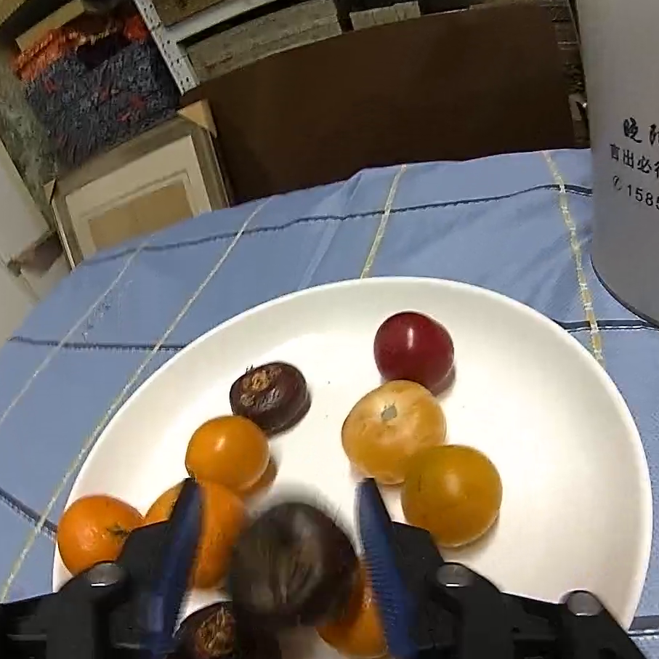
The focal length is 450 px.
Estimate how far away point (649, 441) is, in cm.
14.9
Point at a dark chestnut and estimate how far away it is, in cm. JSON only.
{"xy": [293, 562], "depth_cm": 9.9}
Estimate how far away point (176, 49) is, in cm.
87.6
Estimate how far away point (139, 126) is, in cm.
112.1
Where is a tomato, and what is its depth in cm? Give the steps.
Pixel: (397, 418)
Opposite edges: (354, 466), (430, 393)
Apparent span = sqrt((430 - 354)**2 + (466 - 393)**2) = 105 px
Actual span ~ 4.2 cm
Depth = focal length * actual span / apparent span = 450 * 4.2 / 105 = 18.0 cm
